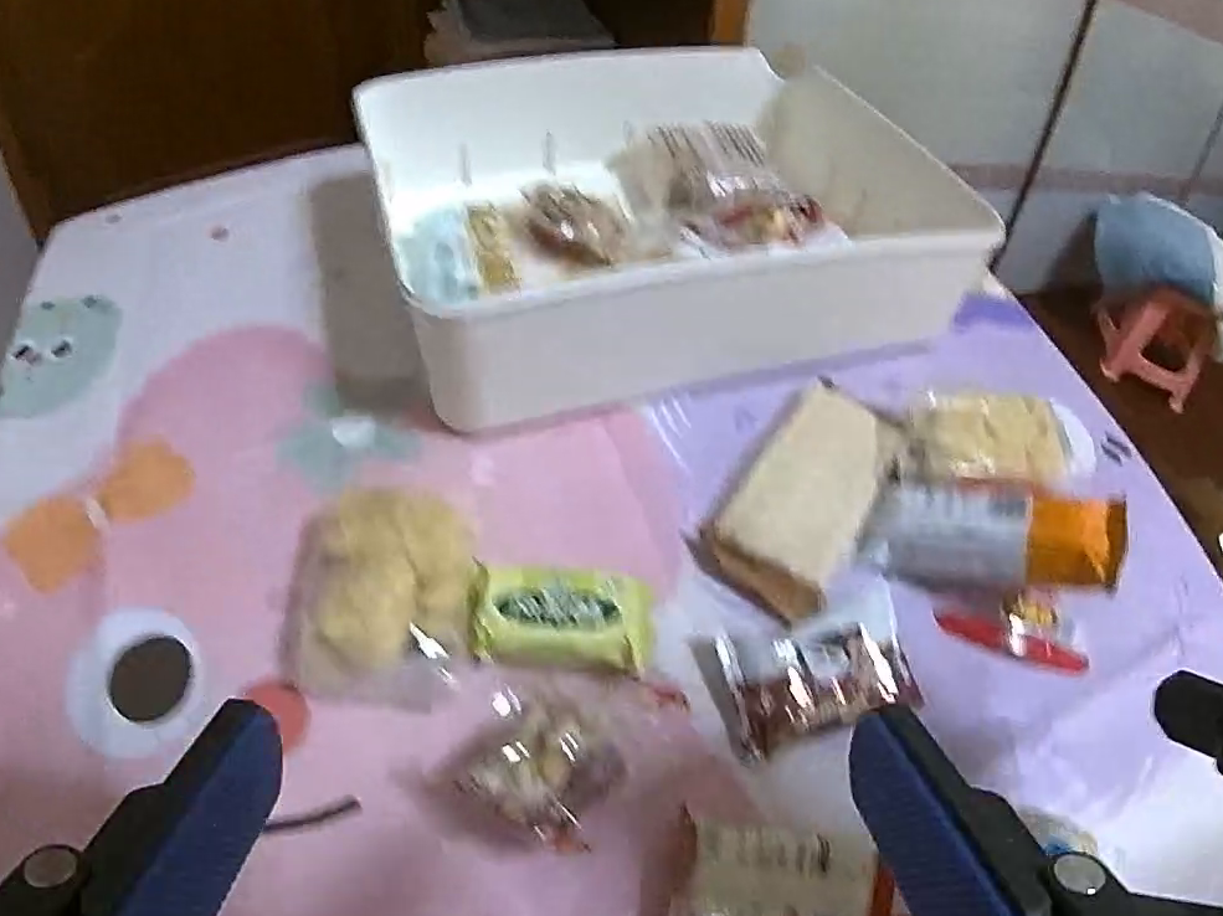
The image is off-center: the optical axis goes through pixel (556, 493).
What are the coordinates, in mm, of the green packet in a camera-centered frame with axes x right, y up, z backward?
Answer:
[2, -42, -278]
